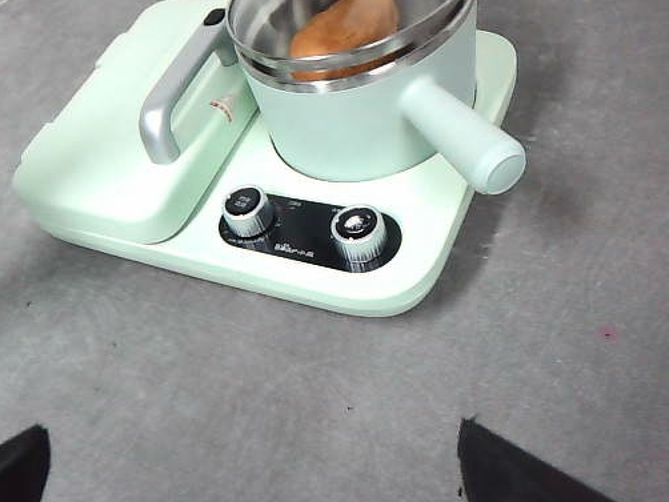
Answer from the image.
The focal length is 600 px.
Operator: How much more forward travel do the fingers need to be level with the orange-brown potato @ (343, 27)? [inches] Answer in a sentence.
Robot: The approach-axis offset between the TCP and the orange-brown potato @ (343, 27) is 12.6 in.
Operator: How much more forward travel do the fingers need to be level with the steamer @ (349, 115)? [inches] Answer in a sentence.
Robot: The approach-axis offset between the TCP and the steamer @ (349, 115) is 11.2 in.
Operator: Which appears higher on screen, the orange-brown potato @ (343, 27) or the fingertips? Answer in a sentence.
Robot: The orange-brown potato @ (343, 27) is higher in the picture.
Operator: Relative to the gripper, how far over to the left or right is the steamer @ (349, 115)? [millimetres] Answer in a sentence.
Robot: The lateral move that lines the hand up with the steamer @ (349, 115) is 59 mm right.
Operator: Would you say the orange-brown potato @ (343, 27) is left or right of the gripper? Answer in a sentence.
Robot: The lateral correction needed for the orange-brown potato @ (343, 27) is to the right.
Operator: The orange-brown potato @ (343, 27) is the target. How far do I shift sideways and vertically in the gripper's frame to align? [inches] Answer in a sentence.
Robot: To line the gripper up with the orange-brown potato @ (343, 27) in its own frame, it should move 2.3 in right and 3.7 in up.
